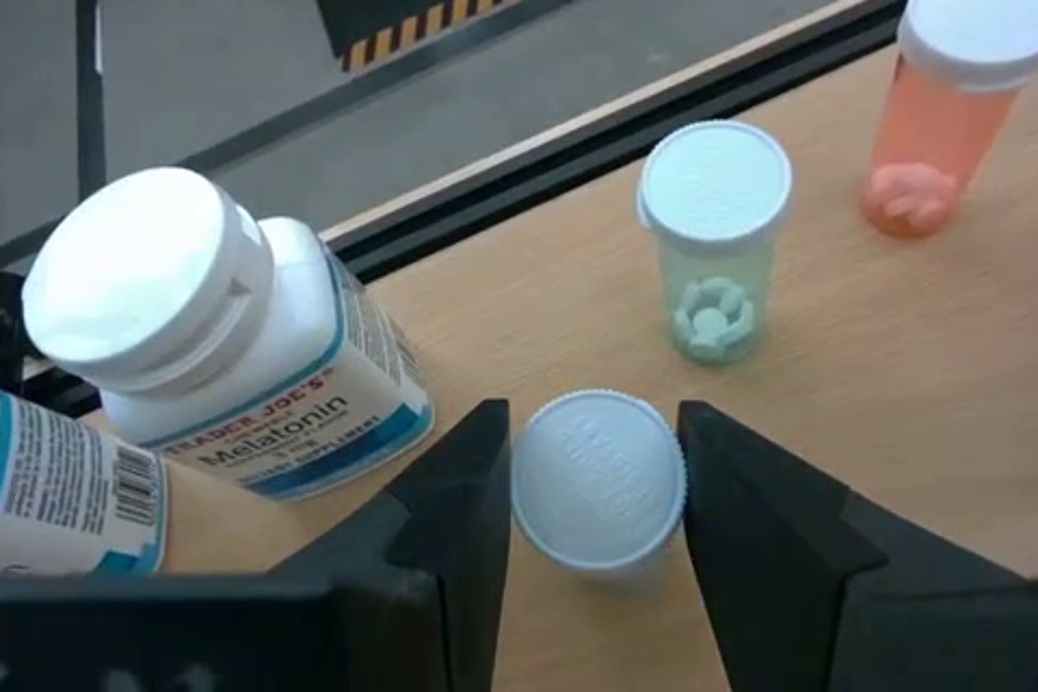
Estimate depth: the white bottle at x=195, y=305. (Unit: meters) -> I'd say 0.11 meters.
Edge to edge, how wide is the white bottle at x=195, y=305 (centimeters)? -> roughly 5 centimeters
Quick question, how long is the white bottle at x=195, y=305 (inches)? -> It measures roughly 3 inches.
